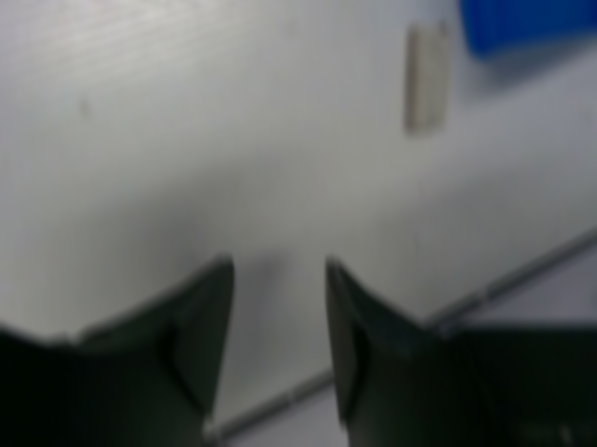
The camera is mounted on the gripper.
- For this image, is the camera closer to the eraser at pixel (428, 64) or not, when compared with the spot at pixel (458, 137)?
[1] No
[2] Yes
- 2
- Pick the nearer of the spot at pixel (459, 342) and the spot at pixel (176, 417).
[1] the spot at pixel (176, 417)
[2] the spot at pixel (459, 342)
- 2
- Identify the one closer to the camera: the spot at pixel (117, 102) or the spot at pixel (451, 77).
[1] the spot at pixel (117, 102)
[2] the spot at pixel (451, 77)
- 1
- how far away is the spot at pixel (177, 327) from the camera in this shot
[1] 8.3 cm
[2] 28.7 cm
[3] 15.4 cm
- 1
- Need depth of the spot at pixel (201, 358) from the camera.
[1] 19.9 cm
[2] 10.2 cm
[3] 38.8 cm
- 2
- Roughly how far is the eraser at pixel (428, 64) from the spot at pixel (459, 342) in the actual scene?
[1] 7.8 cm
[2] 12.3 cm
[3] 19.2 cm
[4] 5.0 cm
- 3
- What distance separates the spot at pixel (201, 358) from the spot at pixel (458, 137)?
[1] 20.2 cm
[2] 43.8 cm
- 1
